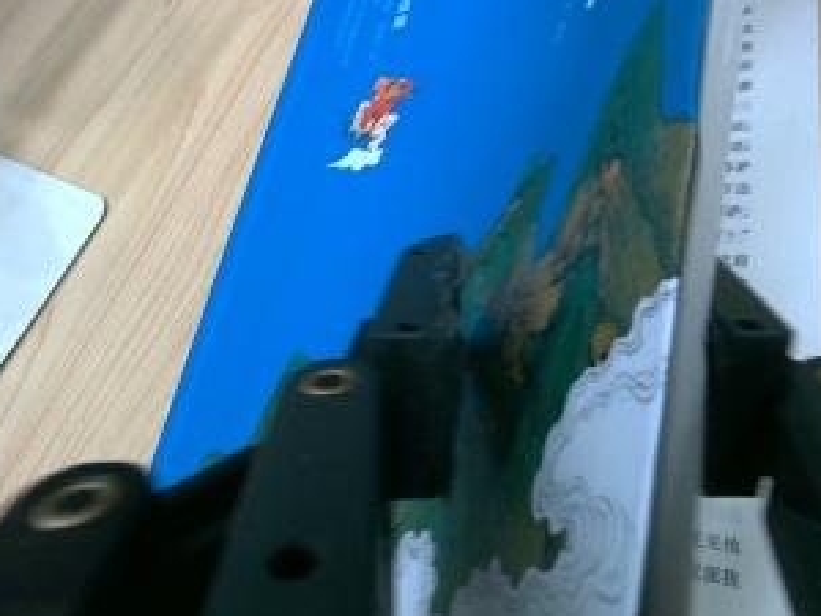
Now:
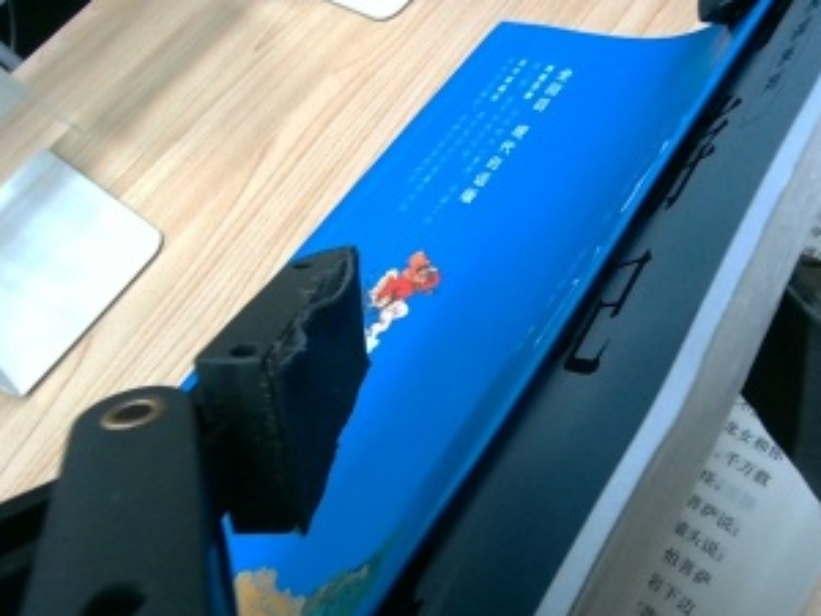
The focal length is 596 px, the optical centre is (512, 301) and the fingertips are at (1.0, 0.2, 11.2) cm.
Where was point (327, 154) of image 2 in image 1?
[260, 91]
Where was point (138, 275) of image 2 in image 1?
[87, 241]
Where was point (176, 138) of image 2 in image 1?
[100, 105]
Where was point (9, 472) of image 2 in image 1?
out of view
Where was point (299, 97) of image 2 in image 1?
[221, 42]
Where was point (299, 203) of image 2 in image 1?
[242, 141]
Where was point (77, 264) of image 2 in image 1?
[21, 243]
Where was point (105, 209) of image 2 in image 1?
[36, 188]
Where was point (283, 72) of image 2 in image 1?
[199, 21]
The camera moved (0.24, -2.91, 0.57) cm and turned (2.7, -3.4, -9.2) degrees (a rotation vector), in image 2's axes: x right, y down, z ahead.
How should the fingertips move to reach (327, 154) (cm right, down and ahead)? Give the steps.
Match in image 1: (260, 91)
Lens distortion: small
With the camera's turn undone = (260, 91) rotated by (-2.7, 3.4, 9.2) degrees = (337, 93)
Parallax in y = 93 − 154 = -61 px
Pixels from centre = 93 − 301 = -208 px
Depth = (focal length × move down − pixels from centre × move ahead) ÷ parallax = (596 × (-2.91) − (-208) × 0.57) ÷ (-61) = (-1734.36 − (-118.56)) ÷ (-61) = -1615.8 ÷ (-61) = 26.5 cm
Right of the camera = (x − centre x) × depth ÷ focal length = (327 − 512) × 26.5 ÷ 596 = -8.2 cm
Down from the camera = (y − centre y) × depth ÷ focal length = (154 − 301) × 26.5 ÷ 596 = -6.5 cm
From the fingertips = (right, down, depth) − fingertips = (-8.2, -6.5, 26.5) − (1.0, 0.2, 11.2) = (-9.2, -6.7, 15.3) cm
Between the fingers? no
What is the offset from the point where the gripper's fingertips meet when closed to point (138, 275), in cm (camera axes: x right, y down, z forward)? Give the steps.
Match in image 1: (87, 241)
Lens distortion: small
With the camera's turn undone = (87, 241) rotated by (-2.7, 3.4, 9.2) degrees = (152, 210)
Parallax in y = 210 − 275 = -65 px
Pixels from centre = 210 − 301 = -91 px
Depth = (focal length × move down − pixels from centre × move ahead) ÷ parallax = (596 × (-2.91) − (-91) × 0.57) ÷ (-65) = (-1734.36 − (-51.87)) ÷ (-65) = -1682.49 ÷ (-65) = 25.9 cm
Right of the camera = (x − centre x) × depth ÷ focal length = (138 − 512) × 25.9 ÷ 596 = -16.3 cm
Down from the camera = (y − centre y) × depth ÷ focal length = (275 − 301) × 25.9 ÷ 596 = -1.1 cm
From the fingertips = (right, down, depth) − fingertips = (-16.3, -1.1, 25.9) − (1.0, 0.2, 11.2) = (-17.3, -1.3, 14.7) cm
Between the fingers? no
